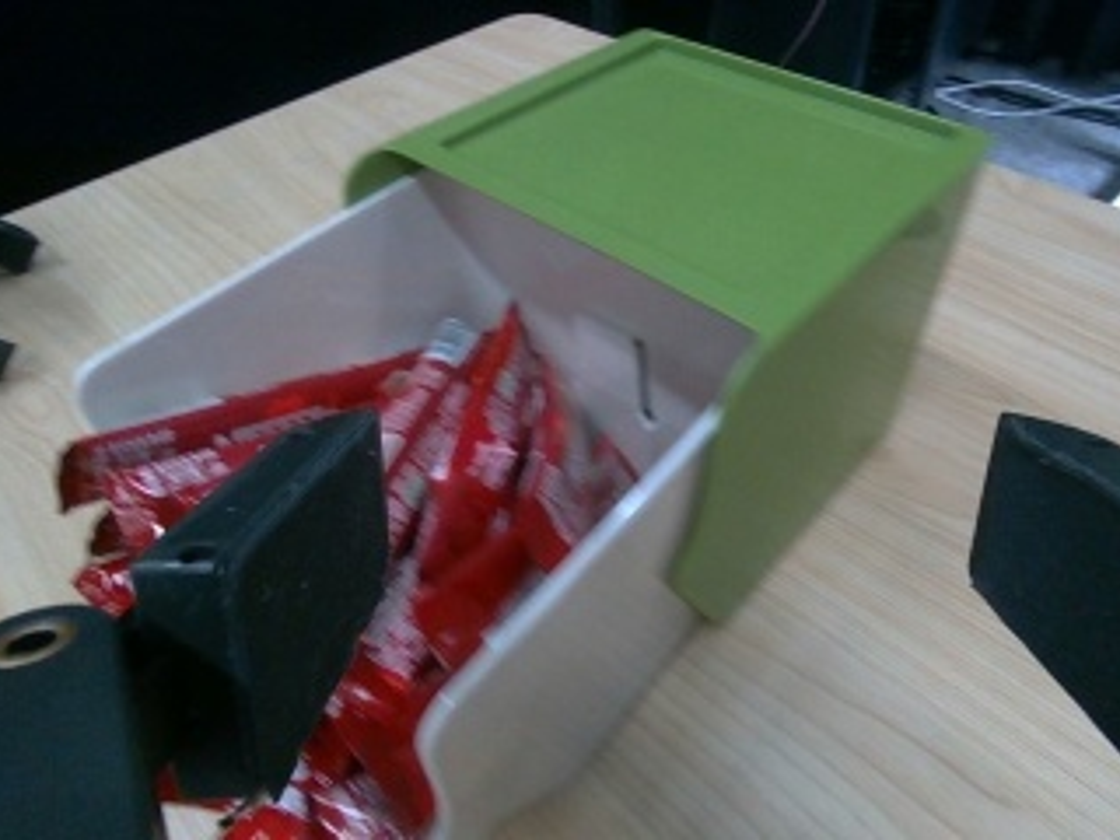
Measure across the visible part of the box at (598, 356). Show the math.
Actual span ≈ 17.8 cm
Edge pixels: (411, 133), (771, 563)
Span in the image = √((771 - 411)² + (563 - 133)²) = 561 px
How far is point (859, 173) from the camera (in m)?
0.216
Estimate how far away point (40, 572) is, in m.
0.280
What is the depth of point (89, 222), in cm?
44.9
